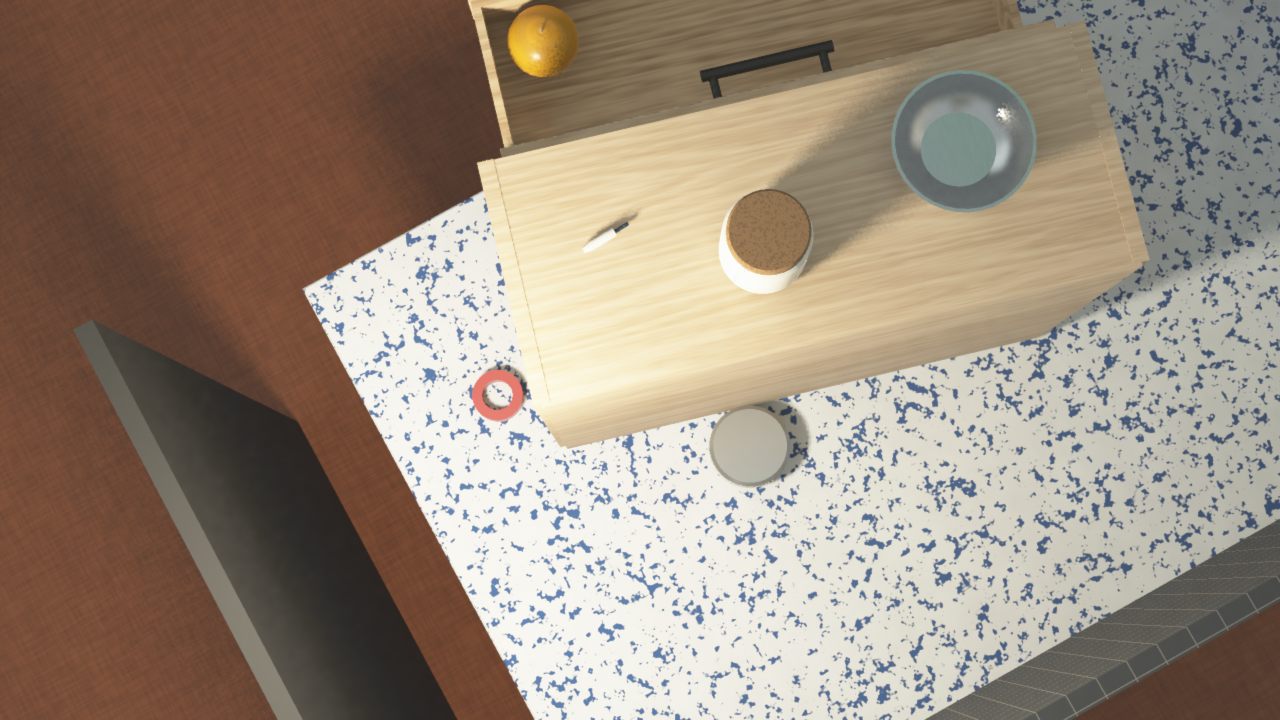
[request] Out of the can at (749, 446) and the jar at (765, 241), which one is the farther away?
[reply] The can.
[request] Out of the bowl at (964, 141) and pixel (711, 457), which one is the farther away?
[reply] Pixel (711, 457).
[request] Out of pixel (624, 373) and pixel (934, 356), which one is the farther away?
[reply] Pixel (934, 356).
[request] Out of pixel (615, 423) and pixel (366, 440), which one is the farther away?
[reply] Pixel (366, 440).
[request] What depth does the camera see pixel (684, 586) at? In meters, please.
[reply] Roughly 2.14 m.
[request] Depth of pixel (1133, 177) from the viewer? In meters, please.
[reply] Roughly 2.18 m.
